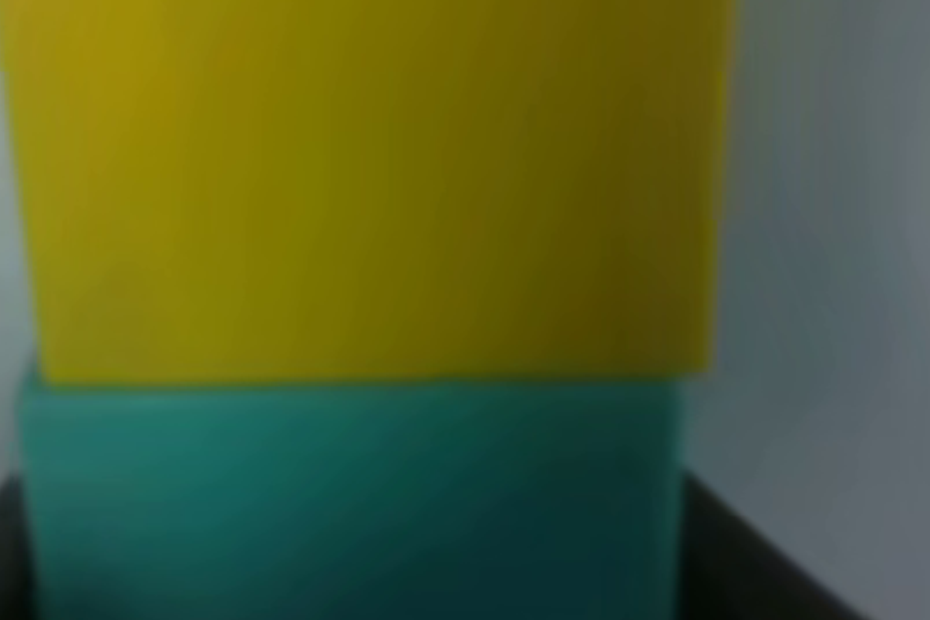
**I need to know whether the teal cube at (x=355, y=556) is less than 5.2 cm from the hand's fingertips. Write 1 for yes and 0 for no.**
1

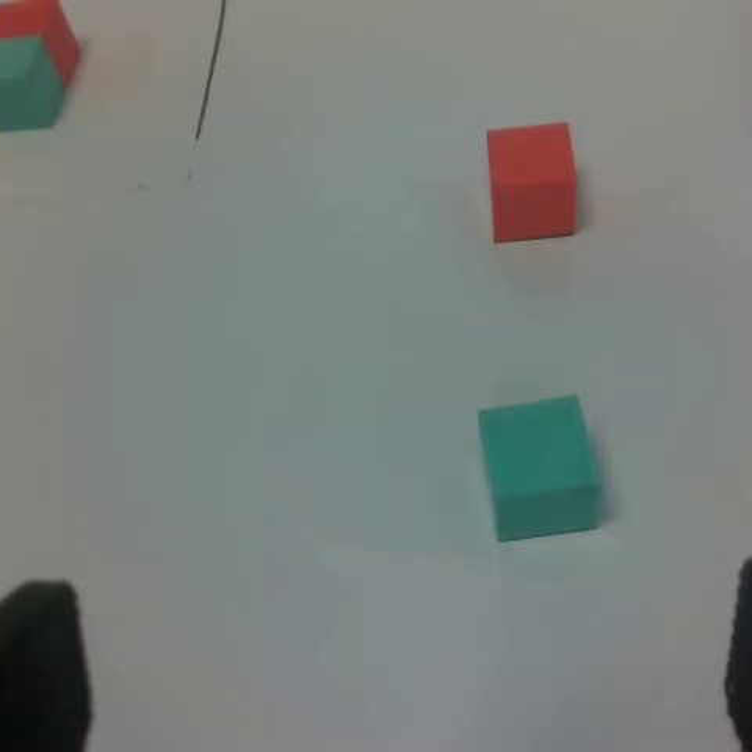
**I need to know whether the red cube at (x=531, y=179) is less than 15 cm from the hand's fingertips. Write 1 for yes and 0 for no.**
0

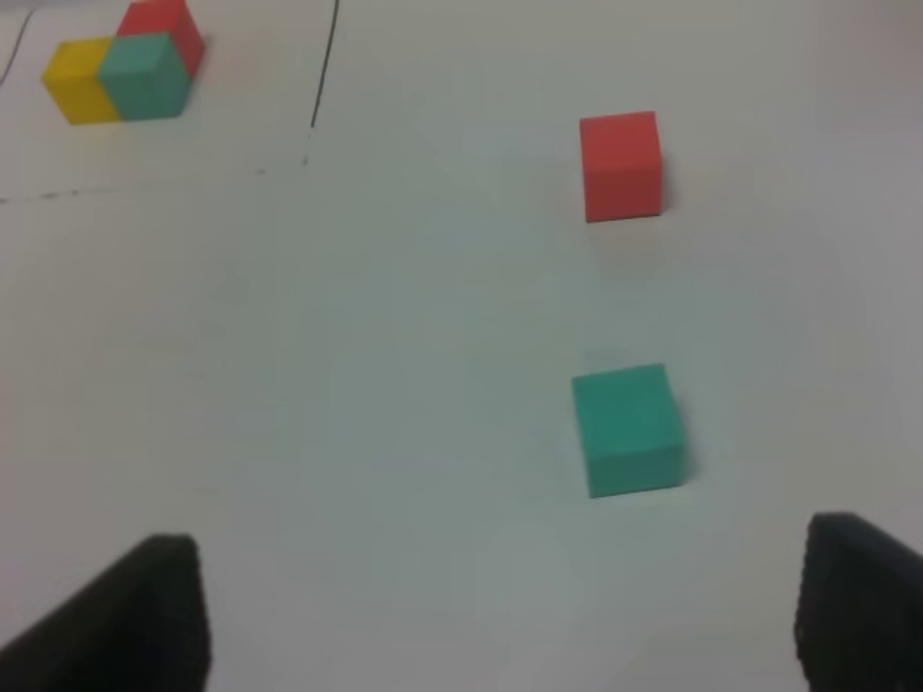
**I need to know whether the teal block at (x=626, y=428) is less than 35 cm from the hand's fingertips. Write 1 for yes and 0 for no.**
1

